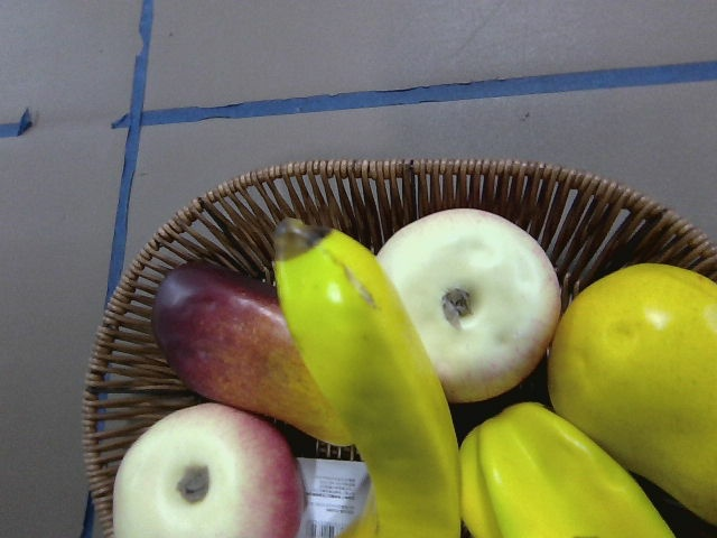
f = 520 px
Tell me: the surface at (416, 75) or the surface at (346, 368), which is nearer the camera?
The surface at (346, 368)
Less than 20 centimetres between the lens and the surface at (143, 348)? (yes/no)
No
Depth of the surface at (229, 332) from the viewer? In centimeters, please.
Roughly 22.8 centimetres
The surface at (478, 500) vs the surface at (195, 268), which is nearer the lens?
The surface at (478, 500)
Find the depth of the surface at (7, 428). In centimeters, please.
Roughly 32.2 centimetres
